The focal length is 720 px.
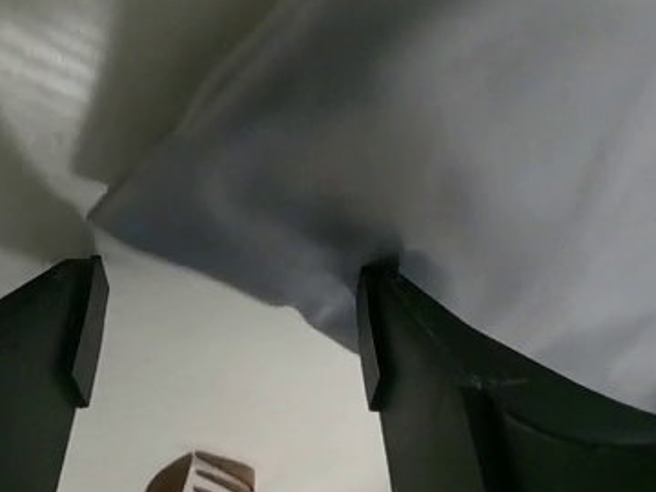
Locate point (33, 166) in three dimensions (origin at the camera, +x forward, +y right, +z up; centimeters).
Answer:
(12.1, -5.2, 1.4)

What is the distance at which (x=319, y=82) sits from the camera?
5.14 inches

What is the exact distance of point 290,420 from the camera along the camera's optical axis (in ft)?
0.852

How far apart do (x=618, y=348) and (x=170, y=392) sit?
0.205 metres

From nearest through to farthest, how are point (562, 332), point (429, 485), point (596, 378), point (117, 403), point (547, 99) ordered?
point (429, 485), point (547, 99), point (117, 403), point (562, 332), point (596, 378)

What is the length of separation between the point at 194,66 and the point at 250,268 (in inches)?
2.27

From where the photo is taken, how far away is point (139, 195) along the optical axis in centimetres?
13.5

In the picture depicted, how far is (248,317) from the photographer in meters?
0.191

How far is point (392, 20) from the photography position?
125 mm

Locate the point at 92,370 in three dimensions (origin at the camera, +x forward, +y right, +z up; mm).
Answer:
(150, -50, -27)

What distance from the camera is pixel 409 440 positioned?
0.116m

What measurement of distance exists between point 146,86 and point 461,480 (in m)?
0.078

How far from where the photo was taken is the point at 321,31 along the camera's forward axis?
122 mm

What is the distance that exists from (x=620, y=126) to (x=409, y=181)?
0.194 ft

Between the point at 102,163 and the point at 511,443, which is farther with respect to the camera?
the point at 102,163

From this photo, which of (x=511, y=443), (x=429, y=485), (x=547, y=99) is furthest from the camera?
(x=547, y=99)

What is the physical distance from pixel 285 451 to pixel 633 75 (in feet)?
0.613

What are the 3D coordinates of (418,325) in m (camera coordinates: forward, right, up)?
(0.110, 0.013, -0.012)

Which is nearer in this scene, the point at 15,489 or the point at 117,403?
the point at 15,489

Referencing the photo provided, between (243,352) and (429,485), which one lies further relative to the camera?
(243,352)

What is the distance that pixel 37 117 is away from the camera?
0.113 metres

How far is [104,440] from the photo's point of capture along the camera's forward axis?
217 mm

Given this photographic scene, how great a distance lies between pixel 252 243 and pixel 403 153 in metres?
0.038
